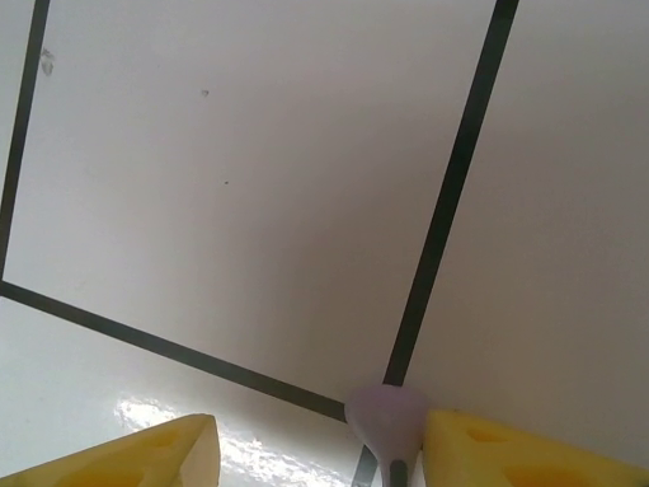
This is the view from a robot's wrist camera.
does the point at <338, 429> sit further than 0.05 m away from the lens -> Yep.
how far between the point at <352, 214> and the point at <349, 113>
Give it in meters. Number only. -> 0.020
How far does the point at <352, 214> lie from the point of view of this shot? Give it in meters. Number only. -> 0.103
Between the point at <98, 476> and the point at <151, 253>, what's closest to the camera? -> point at <98, 476>
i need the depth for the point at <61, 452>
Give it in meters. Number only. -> 0.121
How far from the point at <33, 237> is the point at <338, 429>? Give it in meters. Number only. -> 0.085
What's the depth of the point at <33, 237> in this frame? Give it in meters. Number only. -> 0.118
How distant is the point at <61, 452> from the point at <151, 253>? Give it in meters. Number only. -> 0.057
